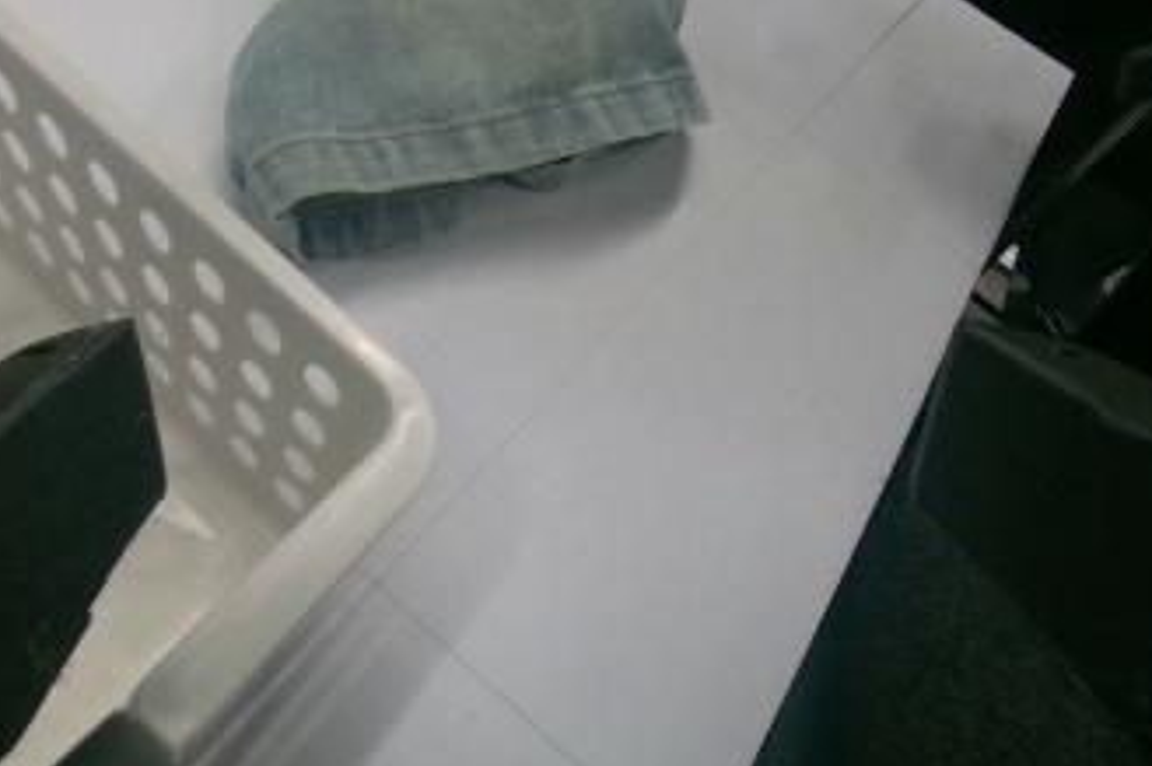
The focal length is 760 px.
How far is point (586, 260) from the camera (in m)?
0.277
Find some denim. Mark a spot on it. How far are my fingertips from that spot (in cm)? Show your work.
Where the fingertips would meet: pixel (524, 383), depth ≈ 10.8 cm
Denim: pixel (411, 99), depth ≈ 22.7 cm
Ahead = object depth - fingertip depth = 22.7 - 10.8 = 11.9 cm
Right of the fingertips ≈ -2.8 cm
Down from the fingertips ≈ -9.1 cm
Total distance = √(ahead² + right² + down²) = √(11.9² + (-2.8)² + (-9.1)²) = 15.2 cm
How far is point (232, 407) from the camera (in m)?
0.169
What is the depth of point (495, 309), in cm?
25.3
